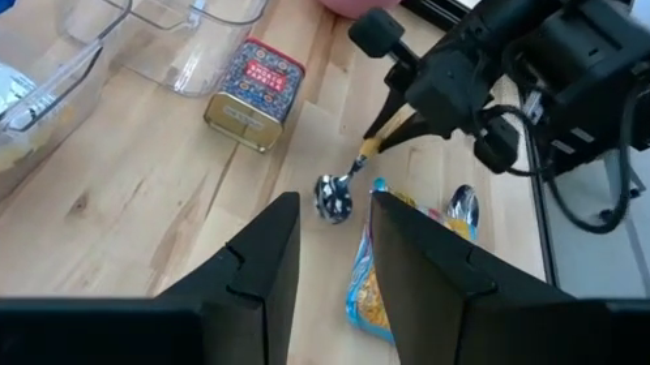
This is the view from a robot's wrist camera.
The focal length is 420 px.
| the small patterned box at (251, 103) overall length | 3.5 inches. |
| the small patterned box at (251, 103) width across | 2.3 inches. |
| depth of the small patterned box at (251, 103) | 13.7 inches. |
